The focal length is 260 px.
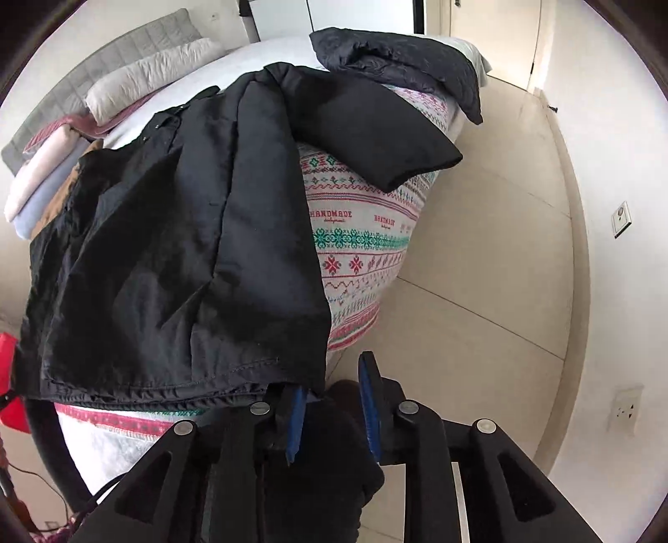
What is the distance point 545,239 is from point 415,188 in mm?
737

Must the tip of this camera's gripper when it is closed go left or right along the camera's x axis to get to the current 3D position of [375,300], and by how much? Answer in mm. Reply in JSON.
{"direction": "right", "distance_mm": 41}

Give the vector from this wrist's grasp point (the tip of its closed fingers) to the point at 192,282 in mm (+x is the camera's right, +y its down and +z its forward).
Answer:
(-126, -45, 69)

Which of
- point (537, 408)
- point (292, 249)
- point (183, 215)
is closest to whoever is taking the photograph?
point (292, 249)

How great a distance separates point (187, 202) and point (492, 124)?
1.315 m

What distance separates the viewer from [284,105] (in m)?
0.253

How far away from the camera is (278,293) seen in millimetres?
160

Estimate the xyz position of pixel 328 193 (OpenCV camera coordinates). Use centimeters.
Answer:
(-0.9, -9.6, 23.9)

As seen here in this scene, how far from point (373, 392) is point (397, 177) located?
0.729 ft

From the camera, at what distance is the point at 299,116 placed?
269mm

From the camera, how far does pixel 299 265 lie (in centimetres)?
16.6

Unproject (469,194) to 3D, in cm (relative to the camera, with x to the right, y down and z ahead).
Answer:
(45.6, -34.0, 76.8)

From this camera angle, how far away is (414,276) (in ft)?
2.335

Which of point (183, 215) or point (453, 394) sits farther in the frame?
point (453, 394)

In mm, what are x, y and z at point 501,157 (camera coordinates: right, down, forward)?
(679, -560, 807)

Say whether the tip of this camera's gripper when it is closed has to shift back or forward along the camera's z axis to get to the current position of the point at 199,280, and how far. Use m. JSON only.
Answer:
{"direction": "forward", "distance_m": 0.070}

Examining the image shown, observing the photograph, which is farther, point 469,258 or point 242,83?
point 469,258

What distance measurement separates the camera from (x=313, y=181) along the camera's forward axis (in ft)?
0.794

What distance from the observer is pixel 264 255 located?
175mm

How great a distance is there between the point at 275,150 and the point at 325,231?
0.308ft

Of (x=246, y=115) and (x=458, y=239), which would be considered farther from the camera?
(x=458, y=239)

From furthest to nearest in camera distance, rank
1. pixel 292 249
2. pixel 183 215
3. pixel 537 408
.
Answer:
pixel 537 408 > pixel 183 215 > pixel 292 249

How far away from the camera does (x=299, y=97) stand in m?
0.279

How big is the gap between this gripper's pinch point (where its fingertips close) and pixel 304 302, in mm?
45

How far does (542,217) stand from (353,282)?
91.6 cm

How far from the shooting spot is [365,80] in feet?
0.977
